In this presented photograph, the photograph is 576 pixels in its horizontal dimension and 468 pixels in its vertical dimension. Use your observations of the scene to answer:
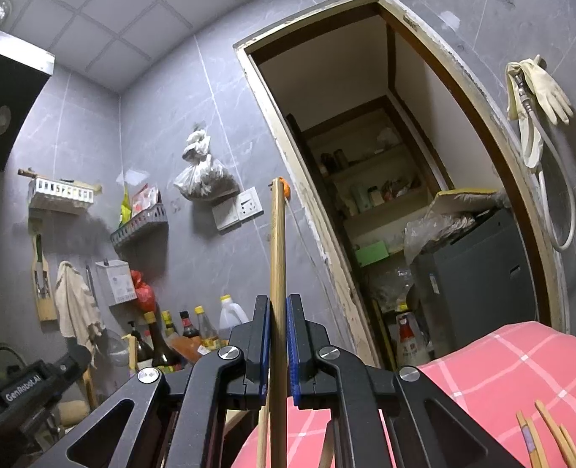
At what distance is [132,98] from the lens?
111.1 centimetres

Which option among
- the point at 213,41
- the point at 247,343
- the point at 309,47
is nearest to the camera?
the point at 247,343

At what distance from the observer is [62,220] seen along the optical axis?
675 millimetres

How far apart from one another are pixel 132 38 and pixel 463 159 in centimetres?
193.1

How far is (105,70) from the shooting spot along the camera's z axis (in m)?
0.955

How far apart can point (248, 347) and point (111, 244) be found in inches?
41.54

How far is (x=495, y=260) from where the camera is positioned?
0.867m

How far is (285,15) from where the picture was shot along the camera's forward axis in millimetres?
859

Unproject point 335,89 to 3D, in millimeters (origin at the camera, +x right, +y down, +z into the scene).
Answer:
(381, -1109, 1752)

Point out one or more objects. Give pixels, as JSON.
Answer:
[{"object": "upright wooden stick", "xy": [277, 249]}]

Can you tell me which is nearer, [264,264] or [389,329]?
[264,264]

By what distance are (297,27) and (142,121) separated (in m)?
0.861

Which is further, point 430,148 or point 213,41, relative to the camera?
point 430,148

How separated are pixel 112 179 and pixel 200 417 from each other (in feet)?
4.121

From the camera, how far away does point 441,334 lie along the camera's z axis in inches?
44.78

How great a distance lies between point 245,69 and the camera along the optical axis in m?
0.887

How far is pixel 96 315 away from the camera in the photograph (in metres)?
0.657

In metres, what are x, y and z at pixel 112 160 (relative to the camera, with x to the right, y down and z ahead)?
(-0.840, -0.358, 1.008)
